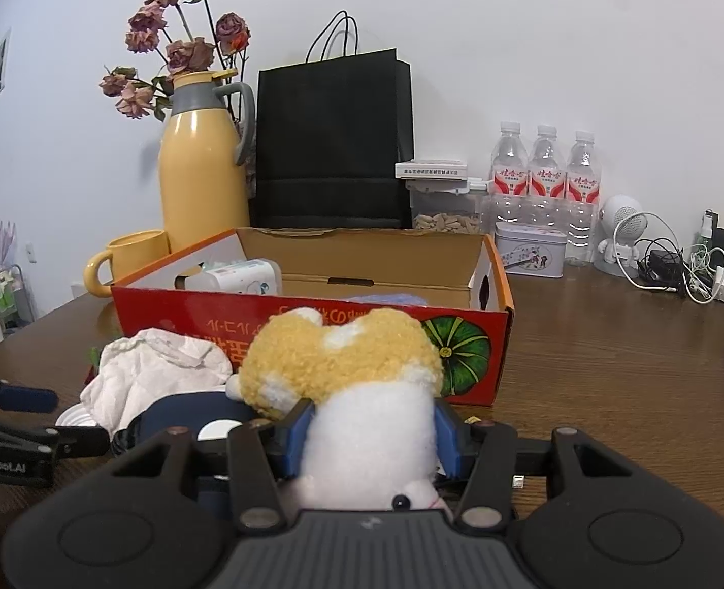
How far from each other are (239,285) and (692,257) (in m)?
0.687

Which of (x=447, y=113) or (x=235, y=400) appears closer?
(x=235, y=400)

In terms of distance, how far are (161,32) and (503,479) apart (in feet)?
3.444

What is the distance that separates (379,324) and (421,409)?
0.044 m

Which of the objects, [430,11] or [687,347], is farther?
[430,11]

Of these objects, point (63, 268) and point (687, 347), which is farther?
point (63, 268)

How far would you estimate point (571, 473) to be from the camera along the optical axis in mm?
64

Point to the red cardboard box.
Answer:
[321, 307]

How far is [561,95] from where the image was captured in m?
0.513

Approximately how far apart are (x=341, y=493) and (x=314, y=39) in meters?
0.756

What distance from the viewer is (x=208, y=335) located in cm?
27.4

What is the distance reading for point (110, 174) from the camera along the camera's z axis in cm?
88.1

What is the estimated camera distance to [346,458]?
0.342ft

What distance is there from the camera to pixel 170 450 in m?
0.076

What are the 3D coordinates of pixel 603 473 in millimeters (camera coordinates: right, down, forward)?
(56, 41, 67)

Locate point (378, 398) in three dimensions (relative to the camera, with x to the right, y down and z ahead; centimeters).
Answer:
(0.6, 3.5, 12.6)

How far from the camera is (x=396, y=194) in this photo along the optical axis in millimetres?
551

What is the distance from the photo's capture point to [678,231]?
51.0cm
